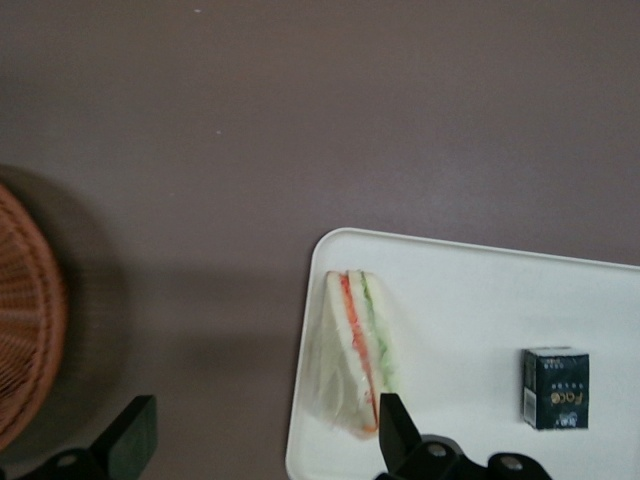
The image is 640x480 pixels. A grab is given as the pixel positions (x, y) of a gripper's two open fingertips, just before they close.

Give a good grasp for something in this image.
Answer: [[506, 380], [594, 390]]

